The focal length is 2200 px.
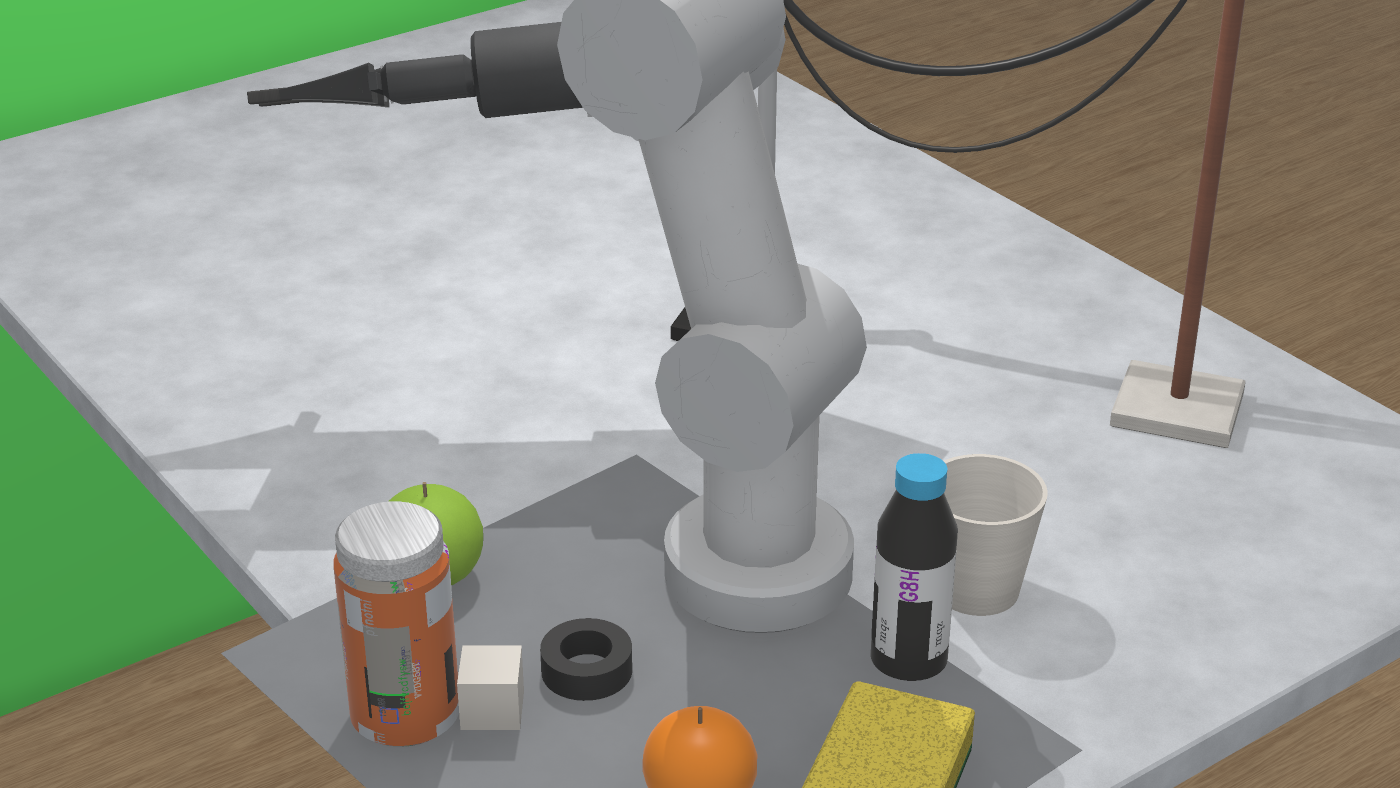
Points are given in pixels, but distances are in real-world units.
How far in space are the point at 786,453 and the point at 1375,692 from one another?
118.0cm

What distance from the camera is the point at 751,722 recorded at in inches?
51.68

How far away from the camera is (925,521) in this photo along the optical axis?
128.8 centimetres

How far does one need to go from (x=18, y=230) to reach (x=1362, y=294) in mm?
1864

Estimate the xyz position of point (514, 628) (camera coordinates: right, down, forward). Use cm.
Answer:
(-11.7, 14.8, 138.8)

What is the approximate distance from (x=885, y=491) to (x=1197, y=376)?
268mm

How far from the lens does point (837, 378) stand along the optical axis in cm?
133.2

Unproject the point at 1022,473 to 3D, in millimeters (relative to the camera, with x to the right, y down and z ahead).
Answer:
(205, 51, 1400)

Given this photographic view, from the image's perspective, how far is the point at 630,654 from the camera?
1.337 meters

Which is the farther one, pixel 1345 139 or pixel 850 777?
pixel 1345 139

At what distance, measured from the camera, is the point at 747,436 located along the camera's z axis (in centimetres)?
131.0

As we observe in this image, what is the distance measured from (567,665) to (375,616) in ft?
0.469

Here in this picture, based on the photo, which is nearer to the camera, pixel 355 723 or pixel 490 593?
pixel 355 723

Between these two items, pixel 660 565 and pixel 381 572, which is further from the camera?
pixel 660 565

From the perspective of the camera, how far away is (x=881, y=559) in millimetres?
1312

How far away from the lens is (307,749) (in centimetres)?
221.2

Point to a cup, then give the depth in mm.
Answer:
[992,545], 1358 mm

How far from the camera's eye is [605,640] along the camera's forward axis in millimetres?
1354
